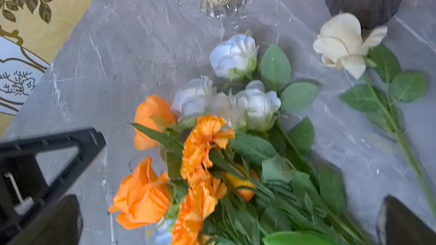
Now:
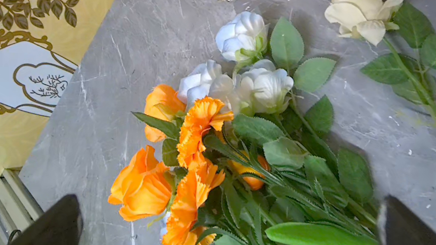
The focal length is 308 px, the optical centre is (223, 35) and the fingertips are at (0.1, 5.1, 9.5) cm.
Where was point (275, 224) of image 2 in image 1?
[269, 233]
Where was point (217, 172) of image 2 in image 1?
[219, 185]
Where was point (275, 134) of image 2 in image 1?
[269, 152]
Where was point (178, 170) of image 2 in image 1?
[177, 181]
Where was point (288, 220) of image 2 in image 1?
[278, 229]
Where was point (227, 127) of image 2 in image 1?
[228, 144]
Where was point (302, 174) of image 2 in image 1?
[289, 188]
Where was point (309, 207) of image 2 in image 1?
[297, 217]
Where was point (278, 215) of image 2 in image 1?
[268, 225]
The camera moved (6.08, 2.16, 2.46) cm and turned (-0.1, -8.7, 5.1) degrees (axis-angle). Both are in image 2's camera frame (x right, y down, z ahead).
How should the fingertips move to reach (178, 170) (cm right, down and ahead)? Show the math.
In image 1: (177, 181)
Lens distortion: small
With the camera's turn undone = (177, 181) rotated by (0.1, 8.7, -5.1) degrees = (237, 181)
Shift in x = 237 - 178 = 59 px
Pixels from centre = 237 - 223 = 14 px
Depth = (focal length * move right - pixels from centre * move ahead) / shift = (308 * 6.08 - 14 * 2.46) / 59 = (1872.64 - 34.44) / 59 = 1838.2 / 59 = 31.2 cm
Right of the camera ~ -4.6 cm
Down from the camera ~ 12.7 cm
From the fingertips = (right, down, depth) - fingertips = (-4.6, 12.7, 31.2) - (0.1, 5.1, 9.5) = (-4.7, 7.6, 21.7) cm
Between the fingers? no
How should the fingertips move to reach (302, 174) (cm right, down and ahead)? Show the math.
In image 1: (289, 188)
Lens distortion: small
With the camera's turn undone = (289, 188) rotated by (0.1, 8.7, -5.1) degrees = (354, 186)
Shift in x = 354 - 302 = 52 px
Pixels from centre = 354 - 223 = 131 px
Depth = (focal length * move right - pixels from centre * move ahead) / shift = (308 * 6.08 - 131 * 2.46) / 52 = (1872.64 - 322.26) / 52 = 1550.38 / 52 = 29.8 cm
Right of the camera ~ 7.7 cm
Down from the camera ~ 12.5 cm
From the fingertips = (right, down, depth) - fingertips = (7.7, 12.5, 29.8) - (0.1, 5.1, 9.5) = (7.6, 7.4, 20.3) cm
Between the fingers? no
